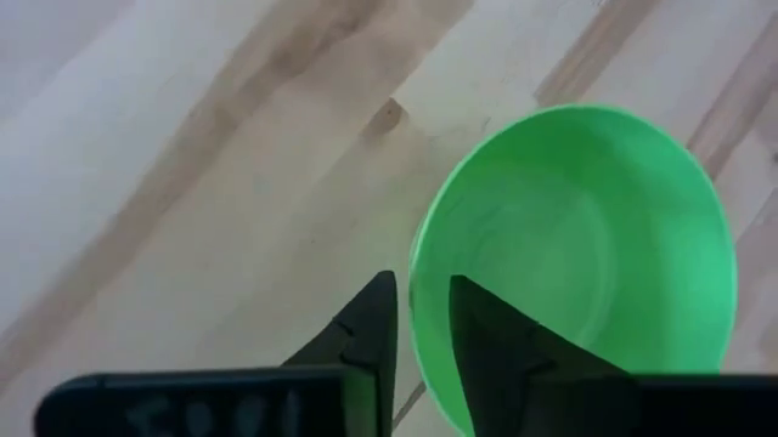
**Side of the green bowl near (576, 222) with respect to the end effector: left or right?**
right

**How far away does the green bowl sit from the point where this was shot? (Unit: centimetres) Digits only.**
16.4

